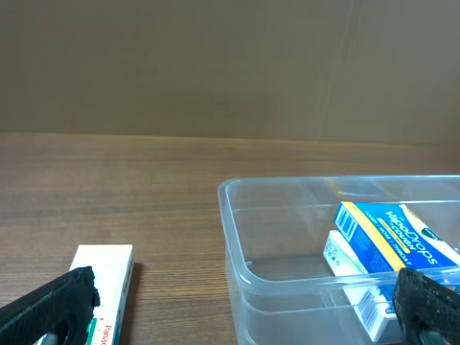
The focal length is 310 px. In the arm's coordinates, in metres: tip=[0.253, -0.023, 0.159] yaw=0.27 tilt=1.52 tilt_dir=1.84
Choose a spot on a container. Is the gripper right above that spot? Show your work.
Container: at (291, 308)
Spot straight below the gripper: below the image
Offset right in the image ≈ 0.041 m
Offset up in the image ≈ 0.074 m
Image right, in the arm's axes = (cos(yaw), sin(yaw)) = (cos(0.27), sin(0.27)) = (0.964, 0.267)
Image up, in the arm's axes = (-sin(yaw), cos(yaw)) = (-0.267, 0.964)
Move = offset right × image right + offset up × image up = 0.041 × (0.964, 0.267) + 0.074 × (-0.267, 0.964) = (0.020, 0.082) m
Target = tip + move = (0.253, -0.023) + (0.020, 0.082) = (0.273, 0.059) m
Distance to move = √(0.020² + 0.082²) = 0.084 m
Lined up (within 0.02 m)? 0.084 ≥ 0.02, so no
